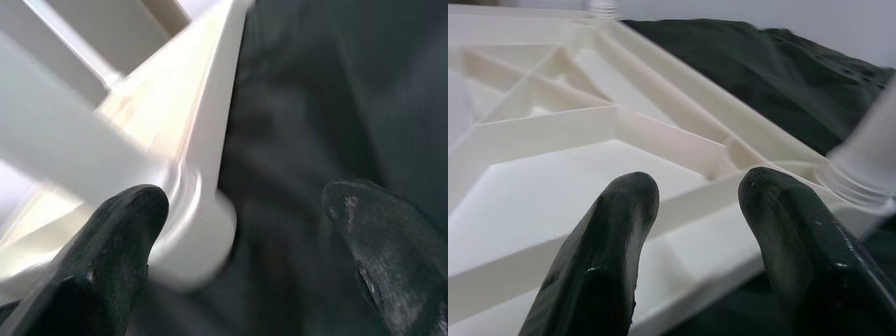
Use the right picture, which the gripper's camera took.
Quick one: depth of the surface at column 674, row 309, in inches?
4.8
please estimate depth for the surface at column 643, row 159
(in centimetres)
23.5
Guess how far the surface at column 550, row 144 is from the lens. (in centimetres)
22.0
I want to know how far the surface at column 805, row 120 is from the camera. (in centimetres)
31.7
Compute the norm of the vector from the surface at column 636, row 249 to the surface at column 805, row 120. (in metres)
0.298
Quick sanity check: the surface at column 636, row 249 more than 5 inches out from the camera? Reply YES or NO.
NO
